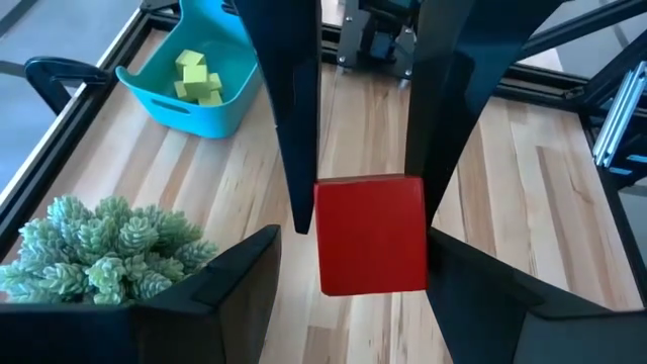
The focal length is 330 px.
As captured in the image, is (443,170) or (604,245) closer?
(443,170)

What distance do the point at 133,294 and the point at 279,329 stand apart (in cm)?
15.6

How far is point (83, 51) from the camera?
5.348ft

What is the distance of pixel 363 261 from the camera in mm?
91

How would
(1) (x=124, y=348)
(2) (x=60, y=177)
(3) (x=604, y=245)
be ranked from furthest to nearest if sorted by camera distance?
(3) (x=604, y=245) > (2) (x=60, y=177) > (1) (x=124, y=348)

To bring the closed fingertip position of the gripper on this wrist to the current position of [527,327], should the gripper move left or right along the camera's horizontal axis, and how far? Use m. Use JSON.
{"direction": "right", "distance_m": 0.026}

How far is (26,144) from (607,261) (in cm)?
185.5

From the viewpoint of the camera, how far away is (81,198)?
14.77 inches

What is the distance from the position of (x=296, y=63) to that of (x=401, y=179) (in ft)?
0.132

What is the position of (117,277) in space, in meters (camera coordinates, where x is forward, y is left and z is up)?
(0.210, 0.135, -0.060)

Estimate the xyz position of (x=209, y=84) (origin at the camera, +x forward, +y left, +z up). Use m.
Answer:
(0.455, 0.162, 0.141)

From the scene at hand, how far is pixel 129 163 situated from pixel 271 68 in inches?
15.62

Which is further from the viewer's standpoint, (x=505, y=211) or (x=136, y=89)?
(x=505, y=211)

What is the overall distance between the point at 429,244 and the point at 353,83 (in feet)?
1.533

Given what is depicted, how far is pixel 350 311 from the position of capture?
0.353 m

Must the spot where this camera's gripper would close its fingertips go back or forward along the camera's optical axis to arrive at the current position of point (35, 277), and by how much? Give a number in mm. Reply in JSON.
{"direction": "forward", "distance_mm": 99}

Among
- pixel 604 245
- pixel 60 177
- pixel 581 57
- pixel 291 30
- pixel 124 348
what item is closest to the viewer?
pixel 124 348

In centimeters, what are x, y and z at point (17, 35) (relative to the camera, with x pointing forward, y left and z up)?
(163.2, 154.5, 74.9)

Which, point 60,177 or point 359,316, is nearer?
point 359,316

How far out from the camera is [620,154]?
1.786 feet

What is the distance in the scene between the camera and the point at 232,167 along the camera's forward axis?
0.422 meters

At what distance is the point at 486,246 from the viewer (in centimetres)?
41.3

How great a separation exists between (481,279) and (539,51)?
1.757 feet

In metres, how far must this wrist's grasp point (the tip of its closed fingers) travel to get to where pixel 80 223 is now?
0.224

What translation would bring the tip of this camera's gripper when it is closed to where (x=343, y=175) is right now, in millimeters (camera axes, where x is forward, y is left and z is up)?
(329, -13, 32)

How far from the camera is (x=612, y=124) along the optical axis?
503 mm

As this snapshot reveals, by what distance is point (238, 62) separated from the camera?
51.0 cm
